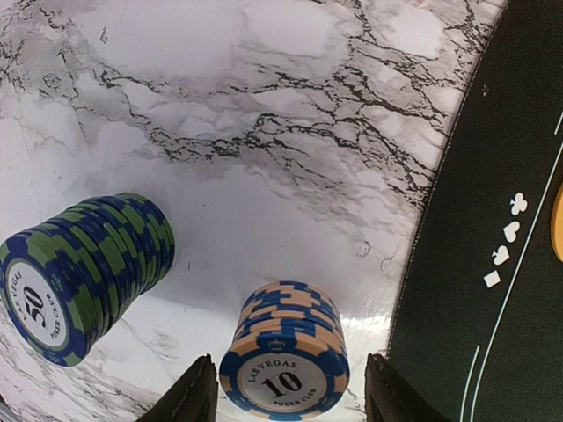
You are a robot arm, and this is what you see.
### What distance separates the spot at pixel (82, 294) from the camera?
59 mm

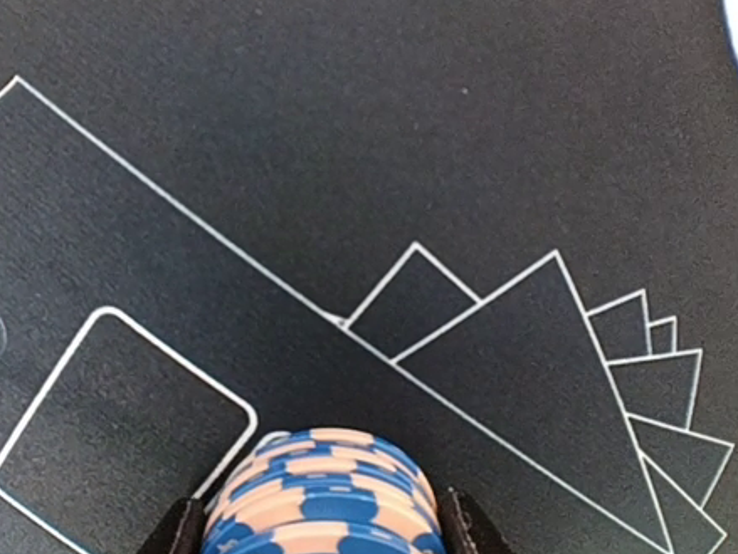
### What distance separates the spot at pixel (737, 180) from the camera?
104 mm

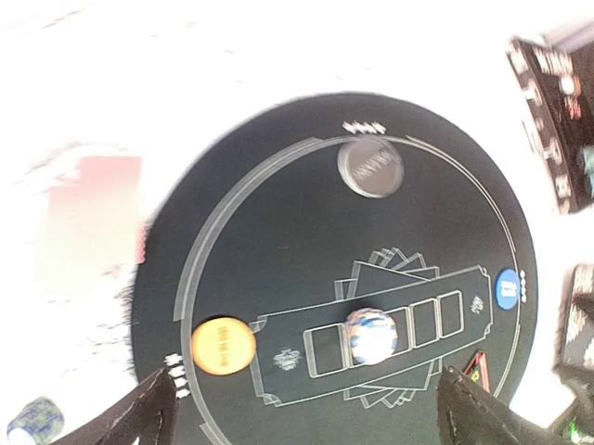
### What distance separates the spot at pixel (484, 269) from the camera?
320 mm

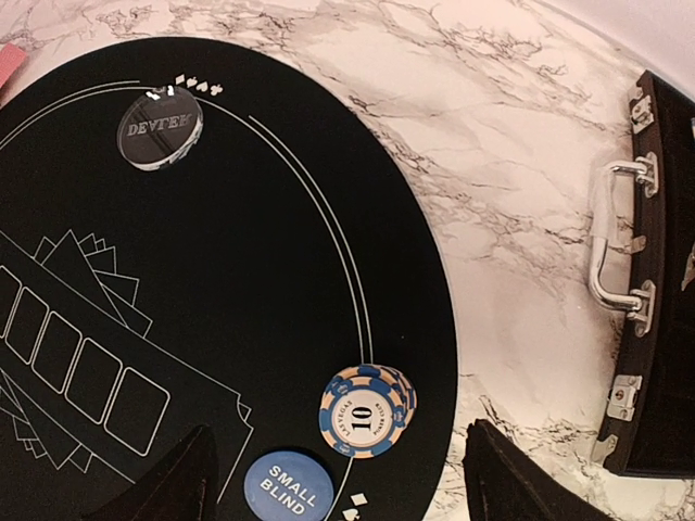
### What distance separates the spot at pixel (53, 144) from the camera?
220 mm

